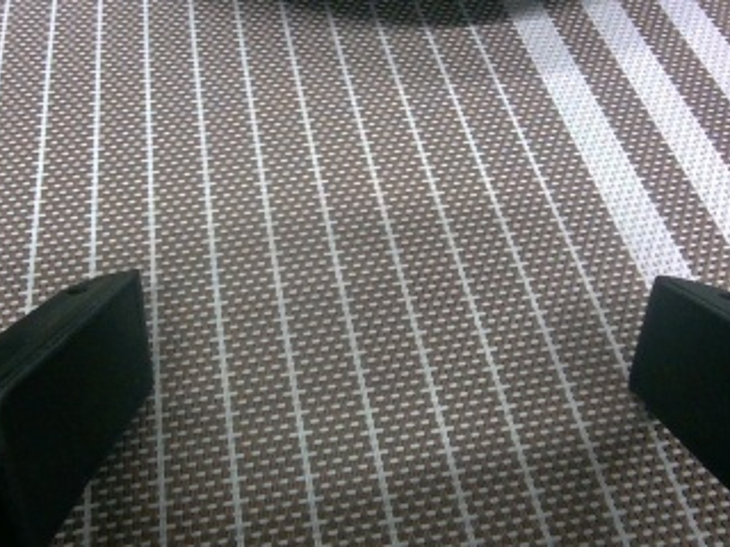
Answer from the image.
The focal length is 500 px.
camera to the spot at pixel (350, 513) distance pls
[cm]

8.5 centimeters

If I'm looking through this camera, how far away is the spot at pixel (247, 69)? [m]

0.130 meters

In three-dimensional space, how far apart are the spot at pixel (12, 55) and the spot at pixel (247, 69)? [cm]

6.5 centimeters

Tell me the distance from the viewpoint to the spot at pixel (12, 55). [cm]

12.9 centimeters

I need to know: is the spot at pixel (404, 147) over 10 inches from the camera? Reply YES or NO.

NO

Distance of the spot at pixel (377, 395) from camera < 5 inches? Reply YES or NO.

YES

